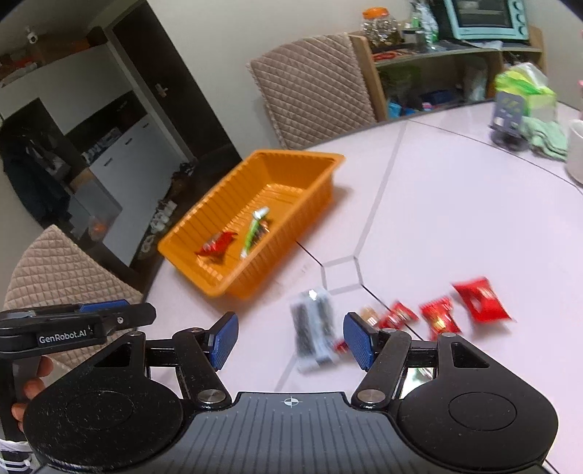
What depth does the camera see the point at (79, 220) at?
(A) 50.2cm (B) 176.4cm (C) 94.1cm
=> B
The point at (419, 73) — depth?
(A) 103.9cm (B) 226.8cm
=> A
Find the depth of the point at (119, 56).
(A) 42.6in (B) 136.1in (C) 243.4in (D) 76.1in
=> D
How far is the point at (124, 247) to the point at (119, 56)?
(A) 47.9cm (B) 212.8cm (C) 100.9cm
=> B
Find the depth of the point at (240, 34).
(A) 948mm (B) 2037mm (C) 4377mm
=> A
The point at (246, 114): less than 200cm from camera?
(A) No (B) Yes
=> B
